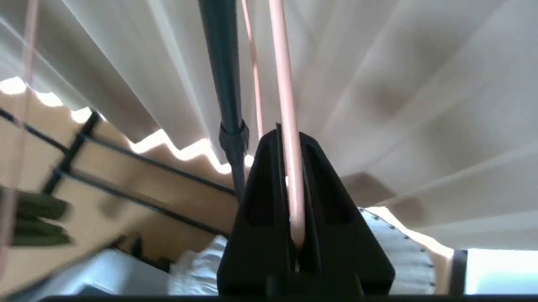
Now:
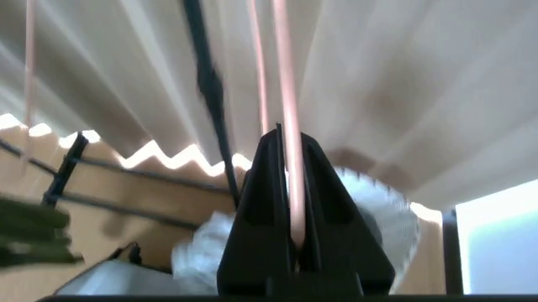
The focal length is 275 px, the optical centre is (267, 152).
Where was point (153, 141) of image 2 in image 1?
[162, 130]
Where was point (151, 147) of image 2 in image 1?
[161, 135]
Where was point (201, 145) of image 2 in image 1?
[212, 141]
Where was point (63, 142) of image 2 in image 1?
[75, 115]
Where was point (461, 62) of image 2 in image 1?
[524, 122]
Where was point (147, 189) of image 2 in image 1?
[154, 177]
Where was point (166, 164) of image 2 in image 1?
[176, 154]
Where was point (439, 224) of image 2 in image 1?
[448, 259]
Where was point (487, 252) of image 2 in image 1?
out of view
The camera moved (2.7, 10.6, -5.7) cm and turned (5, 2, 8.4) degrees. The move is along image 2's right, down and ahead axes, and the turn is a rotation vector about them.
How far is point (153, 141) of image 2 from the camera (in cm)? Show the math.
Match in image 1: (162, 130)
Lens distortion: small
Without the rotation = (162, 130) rotated by (-5, -2, -8.4) degrees = (151, 170)
Parallax in y = 170 − 141 = 29 px
Pixels from centre = 170 − 152 = 18 px
Depth = (focal length × move down − pixels from centre × move ahead) ÷ parallax = (275 × 10.6 − 18 × (-5.7)) ÷ 29 = (2915 − (-102.6)) ÷ 29 = 3017.6 ÷ 29 = 104.1 cm
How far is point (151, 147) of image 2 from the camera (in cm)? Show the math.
Match in image 1: (161, 135)
Lens distortion: small
Without the rotation = (161, 135) rotated by (-5, -2, -8.4) degrees = (150, 175)
Parallax in y = 175 − 147 = 28 px
Pixels from centre = 175 − 152 = 23 px
Depth = (focal length × move down − pixels from centre × move ahead) ÷ parallax = (275 × 10.6 − 23 × (-5.7)) ÷ 28 = (2915 − (-131.1)) ÷ 28 = 3046.1 ÷ 28 = 108.8 cm
